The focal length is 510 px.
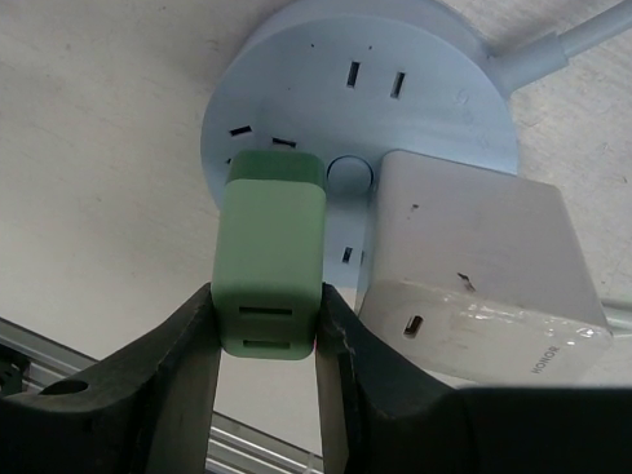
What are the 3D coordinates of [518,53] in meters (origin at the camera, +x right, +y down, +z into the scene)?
(0.061, -0.055, 0.154)

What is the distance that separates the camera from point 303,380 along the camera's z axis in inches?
3.15

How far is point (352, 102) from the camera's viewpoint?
0.482 feet

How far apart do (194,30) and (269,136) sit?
0.160 feet

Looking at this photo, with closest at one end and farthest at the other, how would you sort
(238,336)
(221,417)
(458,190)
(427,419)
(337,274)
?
(427,419)
(221,417)
(238,336)
(458,190)
(337,274)

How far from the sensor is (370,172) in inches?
6.27

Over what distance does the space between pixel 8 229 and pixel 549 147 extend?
251 millimetres

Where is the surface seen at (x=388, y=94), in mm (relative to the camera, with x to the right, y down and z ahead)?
(20, -40, 144)

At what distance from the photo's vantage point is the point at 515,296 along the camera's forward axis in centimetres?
11.4

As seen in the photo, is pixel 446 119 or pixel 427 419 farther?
pixel 446 119

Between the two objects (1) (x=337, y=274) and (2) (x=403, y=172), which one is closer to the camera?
(2) (x=403, y=172)

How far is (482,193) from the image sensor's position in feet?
0.467

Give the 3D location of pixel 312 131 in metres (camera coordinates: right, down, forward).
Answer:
(-0.001, -0.032, 0.155)

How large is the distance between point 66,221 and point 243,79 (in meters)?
0.142

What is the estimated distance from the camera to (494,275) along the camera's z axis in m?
0.118

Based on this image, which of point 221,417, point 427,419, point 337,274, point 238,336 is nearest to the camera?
point 427,419

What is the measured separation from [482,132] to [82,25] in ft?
0.466

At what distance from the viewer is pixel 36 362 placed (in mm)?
329

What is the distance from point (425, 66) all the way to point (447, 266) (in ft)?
0.185

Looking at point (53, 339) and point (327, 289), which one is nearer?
point (327, 289)

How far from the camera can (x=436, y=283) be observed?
0.367 ft

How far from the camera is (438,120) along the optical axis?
5.74 inches

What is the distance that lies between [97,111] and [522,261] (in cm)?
16.6
